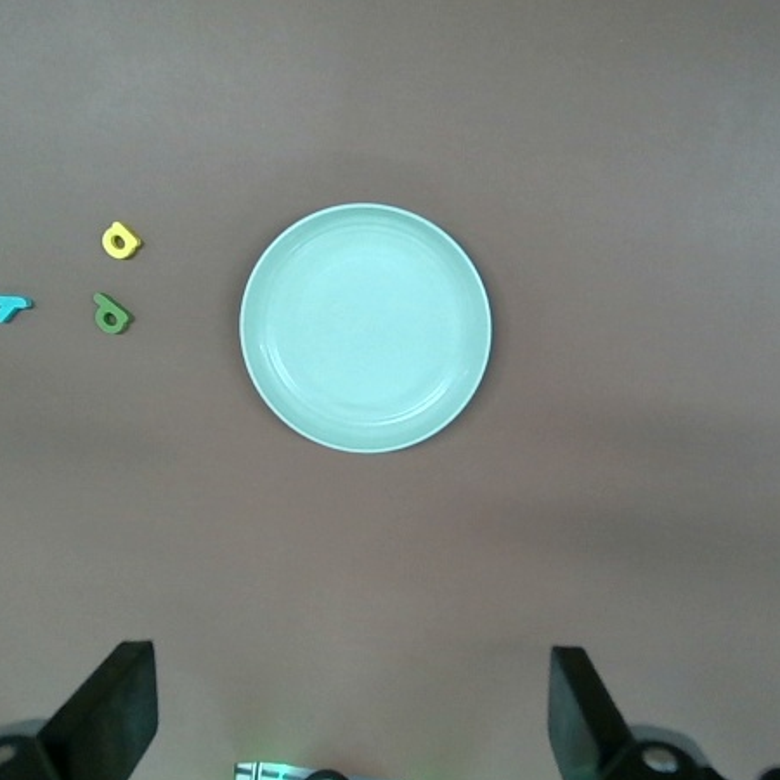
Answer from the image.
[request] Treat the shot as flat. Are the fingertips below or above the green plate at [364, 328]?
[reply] below
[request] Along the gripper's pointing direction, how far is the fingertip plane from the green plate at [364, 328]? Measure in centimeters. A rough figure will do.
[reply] 40 centimetres
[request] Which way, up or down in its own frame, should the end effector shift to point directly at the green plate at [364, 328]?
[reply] up
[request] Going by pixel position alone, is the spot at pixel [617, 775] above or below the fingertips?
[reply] below
